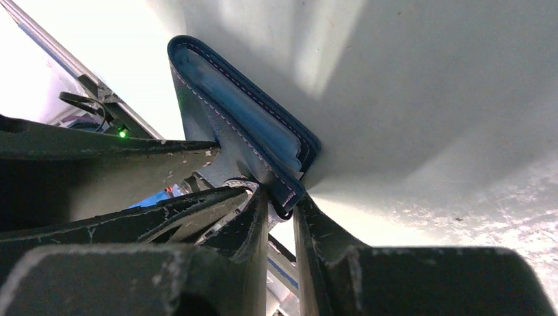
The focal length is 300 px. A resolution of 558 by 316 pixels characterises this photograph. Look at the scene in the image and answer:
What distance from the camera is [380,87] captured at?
7.3 centimetres

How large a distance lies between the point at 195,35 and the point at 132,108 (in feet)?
0.791

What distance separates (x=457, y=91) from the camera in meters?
0.060

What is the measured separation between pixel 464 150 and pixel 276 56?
0.059m

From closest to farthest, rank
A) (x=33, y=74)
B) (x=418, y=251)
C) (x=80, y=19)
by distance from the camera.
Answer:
(x=418, y=251) < (x=80, y=19) < (x=33, y=74)

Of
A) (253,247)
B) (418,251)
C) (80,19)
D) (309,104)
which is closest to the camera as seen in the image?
(418,251)

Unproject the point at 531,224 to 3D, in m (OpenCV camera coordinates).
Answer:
(0.061, 0.016, 0.069)

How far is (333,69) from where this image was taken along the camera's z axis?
79 millimetres

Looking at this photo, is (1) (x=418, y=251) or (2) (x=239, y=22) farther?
(2) (x=239, y=22)

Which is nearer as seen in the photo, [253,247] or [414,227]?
[253,247]

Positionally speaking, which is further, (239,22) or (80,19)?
(80,19)

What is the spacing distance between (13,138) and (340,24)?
0.101 meters

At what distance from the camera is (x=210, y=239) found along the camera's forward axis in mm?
81

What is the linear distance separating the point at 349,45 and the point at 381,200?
6.0cm

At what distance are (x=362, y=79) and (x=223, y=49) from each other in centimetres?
5.9

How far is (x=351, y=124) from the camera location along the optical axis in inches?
3.54

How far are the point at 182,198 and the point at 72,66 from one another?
1.225ft

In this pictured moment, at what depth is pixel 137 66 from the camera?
19.5 centimetres

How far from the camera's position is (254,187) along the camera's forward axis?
0.136 meters

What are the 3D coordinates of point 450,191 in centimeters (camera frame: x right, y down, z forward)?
(4.8, 0.9, 8.1)

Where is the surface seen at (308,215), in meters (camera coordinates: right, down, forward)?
(0.010, 0.020, 0.102)

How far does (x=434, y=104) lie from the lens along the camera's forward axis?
66 millimetres

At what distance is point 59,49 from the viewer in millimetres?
358
